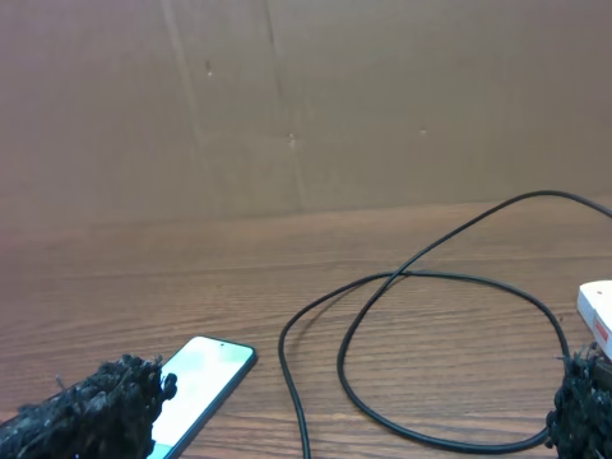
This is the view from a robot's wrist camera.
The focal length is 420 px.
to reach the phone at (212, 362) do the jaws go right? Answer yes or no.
No

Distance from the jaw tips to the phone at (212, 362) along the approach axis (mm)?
207 millimeters

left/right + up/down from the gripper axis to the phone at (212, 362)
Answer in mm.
Left: 134 millimeters / down: 186 millimeters

